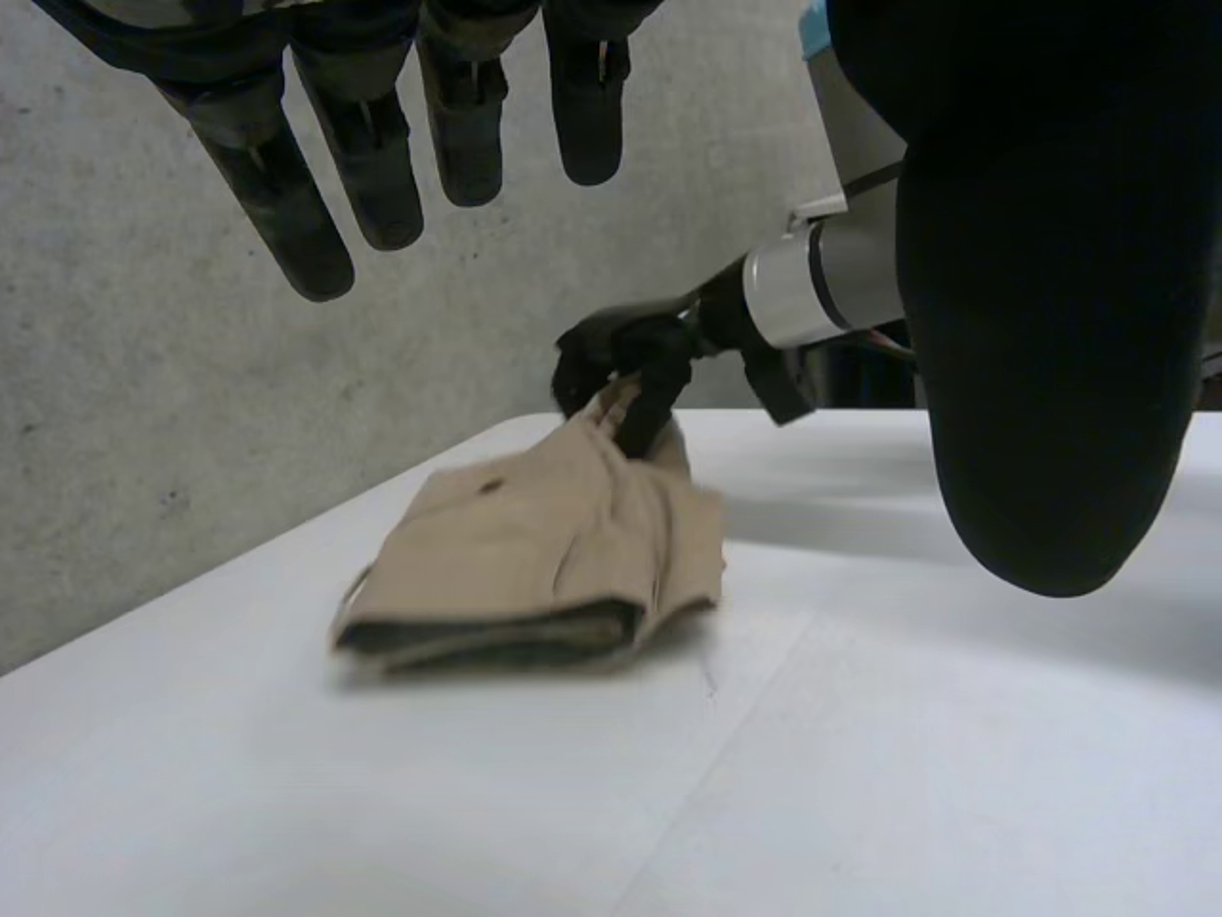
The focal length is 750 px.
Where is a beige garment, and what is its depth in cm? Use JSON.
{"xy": [545, 554], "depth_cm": 41.4}
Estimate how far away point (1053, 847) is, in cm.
25.9
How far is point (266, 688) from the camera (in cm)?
45.9
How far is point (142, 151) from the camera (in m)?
0.62
